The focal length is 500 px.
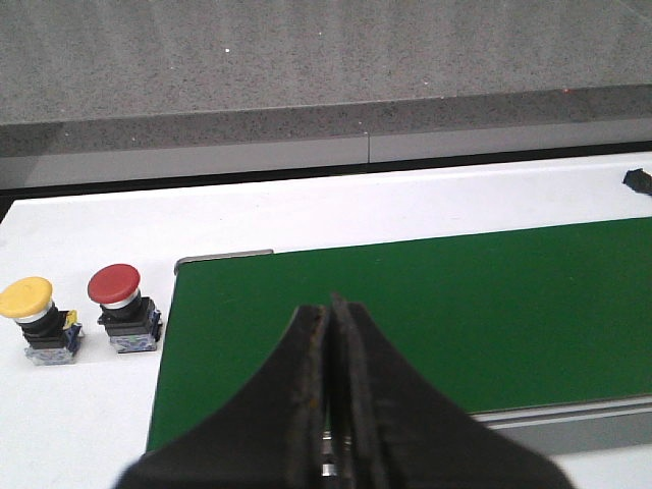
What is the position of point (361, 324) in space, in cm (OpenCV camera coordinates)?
(0.7, 2.2, 10.6)

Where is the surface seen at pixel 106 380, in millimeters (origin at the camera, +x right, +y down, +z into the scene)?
(-178, 128, 406)

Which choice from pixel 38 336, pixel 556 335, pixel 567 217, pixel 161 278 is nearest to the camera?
pixel 556 335

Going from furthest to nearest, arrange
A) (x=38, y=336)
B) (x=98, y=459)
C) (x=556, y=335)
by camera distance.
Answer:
1. (x=38, y=336)
2. (x=98, y=459)
3. (x=556, y=335)

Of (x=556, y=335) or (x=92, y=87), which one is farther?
(x=92, y=87)

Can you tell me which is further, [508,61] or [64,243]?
[508,61]

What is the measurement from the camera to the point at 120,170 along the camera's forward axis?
1.896 feet

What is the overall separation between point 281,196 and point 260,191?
2.7 centimetres

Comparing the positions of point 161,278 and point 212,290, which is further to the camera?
point 161,278

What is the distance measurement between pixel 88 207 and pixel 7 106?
136 mm

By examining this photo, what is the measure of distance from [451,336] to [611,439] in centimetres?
12.6

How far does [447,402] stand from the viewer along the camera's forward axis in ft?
0.249

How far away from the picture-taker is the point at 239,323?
357mm

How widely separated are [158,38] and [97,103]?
174mm

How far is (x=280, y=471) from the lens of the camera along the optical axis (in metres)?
0.056

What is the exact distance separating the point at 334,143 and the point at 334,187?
0.051m

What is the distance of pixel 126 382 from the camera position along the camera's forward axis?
405 millimetres

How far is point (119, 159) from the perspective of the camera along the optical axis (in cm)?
56.6

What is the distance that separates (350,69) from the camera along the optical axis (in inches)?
22.99

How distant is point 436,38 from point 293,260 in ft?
1.290

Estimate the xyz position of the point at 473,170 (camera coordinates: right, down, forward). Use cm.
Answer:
(17.2, -6.0, 58.9)

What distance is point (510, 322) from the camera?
345 mm

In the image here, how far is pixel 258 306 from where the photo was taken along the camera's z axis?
1.207 ft
